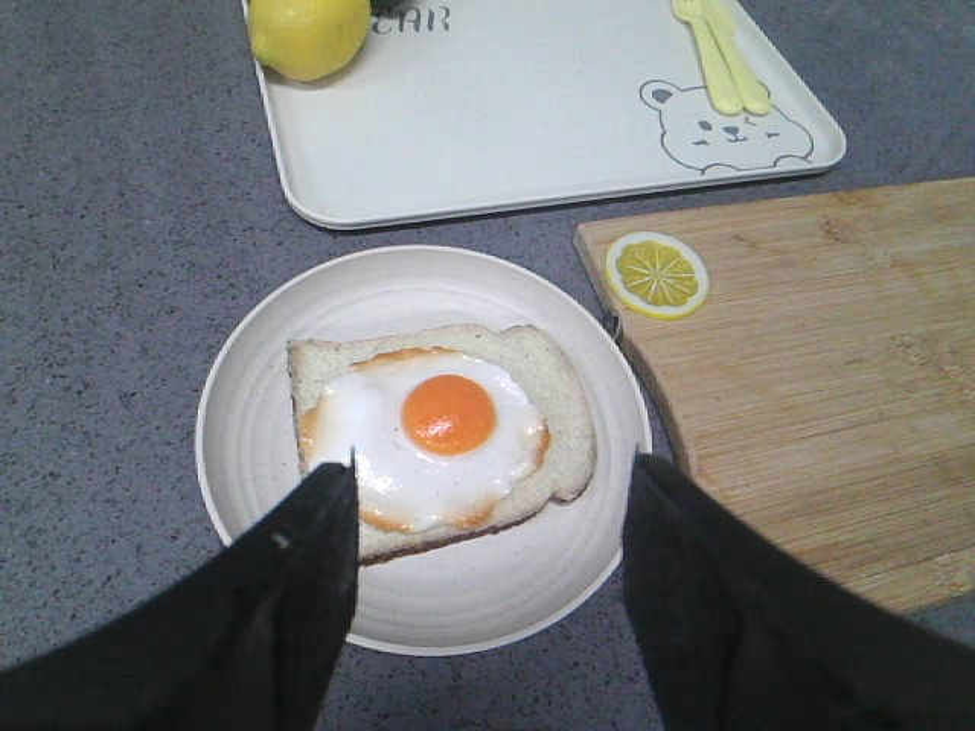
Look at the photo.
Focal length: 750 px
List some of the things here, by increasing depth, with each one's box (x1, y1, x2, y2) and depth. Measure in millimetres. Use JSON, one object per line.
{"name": "black object", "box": [0, 464, 358, 731], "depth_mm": 75}
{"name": "black object", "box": [623, 455, 975, 731], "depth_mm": 80}
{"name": "white round plate", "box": [197, 245, 651, 655], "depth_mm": 311}
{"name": "fried egg", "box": [299, 347, 548, 533], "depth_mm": 324}
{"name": "bread slice", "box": [288, 324, 596, 563], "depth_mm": 358}
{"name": "wooden cutting board", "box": [576, 178, 975, 612], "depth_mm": 385}
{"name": "lemon slice", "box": [605, 231, 710, 320], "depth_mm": 408}
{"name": "yellow fruit", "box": [248, 0, 370, 81], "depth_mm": 440}
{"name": "white bear tray", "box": [257, 0, 846, 228], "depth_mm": 487}
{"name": "yellow spoon", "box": [672, 0, 743, 116], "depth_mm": 530}

